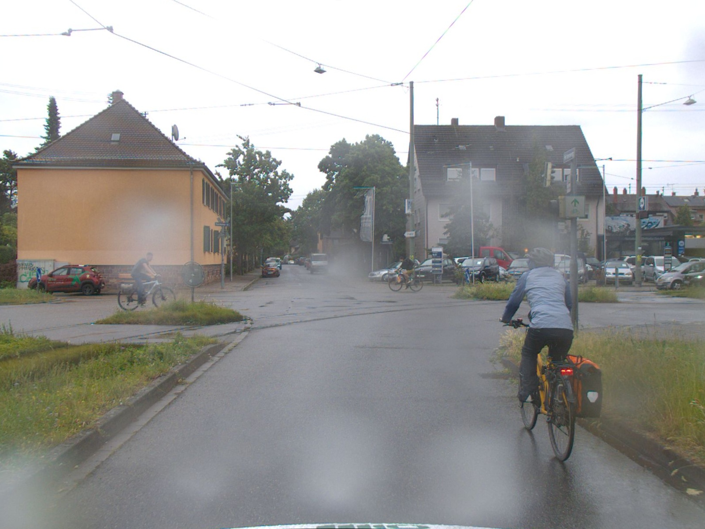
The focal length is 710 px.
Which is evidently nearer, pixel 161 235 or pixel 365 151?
pixel 161 235

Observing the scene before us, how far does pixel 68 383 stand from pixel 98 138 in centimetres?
3683

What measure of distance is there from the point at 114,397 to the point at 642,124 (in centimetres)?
4121

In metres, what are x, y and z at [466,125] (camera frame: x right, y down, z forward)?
(10.95, -12.74, 68.63)

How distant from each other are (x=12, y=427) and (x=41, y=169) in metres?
38.5

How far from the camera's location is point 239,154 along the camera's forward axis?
67547mm

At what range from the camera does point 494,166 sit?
62.9 meters

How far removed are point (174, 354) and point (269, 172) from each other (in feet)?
188

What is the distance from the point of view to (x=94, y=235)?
132ft

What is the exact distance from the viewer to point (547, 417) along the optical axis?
5.52 meters

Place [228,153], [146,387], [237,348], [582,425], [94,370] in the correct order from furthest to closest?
[228,153], [237,348], [94,370], [146,387], [582,425]

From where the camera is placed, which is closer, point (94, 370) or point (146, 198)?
point (94, 370)

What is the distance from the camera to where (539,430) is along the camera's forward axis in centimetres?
650

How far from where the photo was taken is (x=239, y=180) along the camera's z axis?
67.6 metres

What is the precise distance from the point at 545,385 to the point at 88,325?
42.7 feet

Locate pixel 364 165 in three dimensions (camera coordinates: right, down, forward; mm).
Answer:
(977, -7919, 60023)

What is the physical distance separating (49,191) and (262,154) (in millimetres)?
27193

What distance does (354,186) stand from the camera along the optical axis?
5938 cm

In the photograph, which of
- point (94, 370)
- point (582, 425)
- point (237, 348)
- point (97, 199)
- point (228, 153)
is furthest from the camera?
point (228, 153)

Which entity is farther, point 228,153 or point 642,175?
point 228,153

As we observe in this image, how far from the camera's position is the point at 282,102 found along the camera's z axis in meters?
19.7

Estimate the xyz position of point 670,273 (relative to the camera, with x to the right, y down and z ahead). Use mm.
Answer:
(16975, 474, 38386)

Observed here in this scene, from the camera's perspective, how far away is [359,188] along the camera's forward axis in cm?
5939
